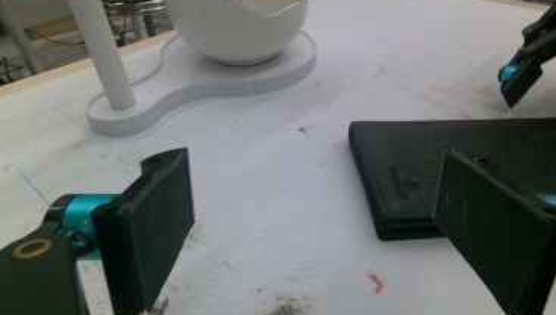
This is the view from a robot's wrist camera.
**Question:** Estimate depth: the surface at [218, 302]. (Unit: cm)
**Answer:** I'd say 16.2 centimetres.

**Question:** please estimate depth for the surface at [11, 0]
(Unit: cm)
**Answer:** It's 136.2 centimetres away.

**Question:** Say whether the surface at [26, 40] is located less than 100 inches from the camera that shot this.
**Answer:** yep

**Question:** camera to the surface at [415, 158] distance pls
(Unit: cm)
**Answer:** 21.5 centimetres.

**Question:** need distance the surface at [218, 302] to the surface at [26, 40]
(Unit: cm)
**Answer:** I get 177.6 centimetres.

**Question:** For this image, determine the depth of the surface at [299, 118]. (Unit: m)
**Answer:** About 0.285 metres from the camera.

